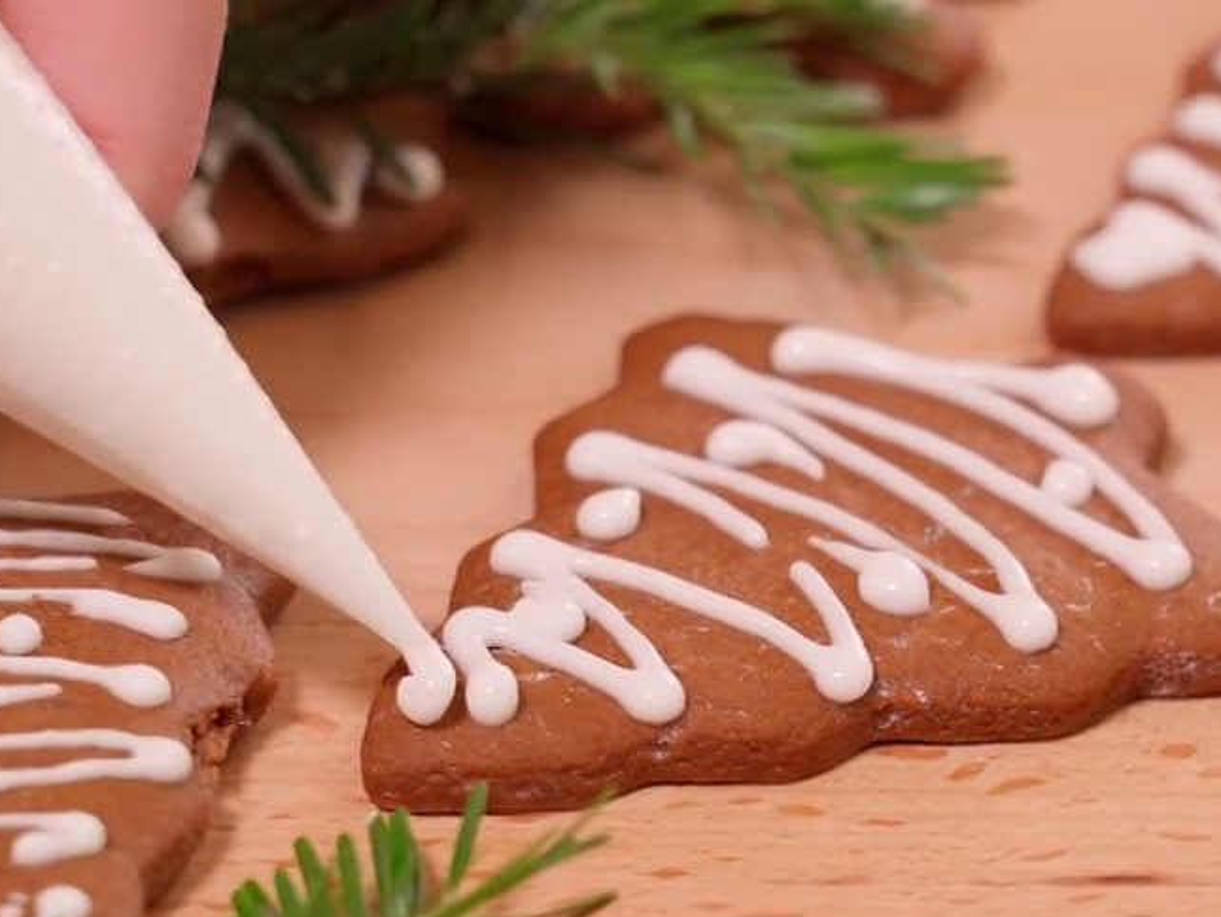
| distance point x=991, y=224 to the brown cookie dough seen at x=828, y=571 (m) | 0.09 |
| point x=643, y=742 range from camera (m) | 0.35 |
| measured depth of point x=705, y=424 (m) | 0.39 |
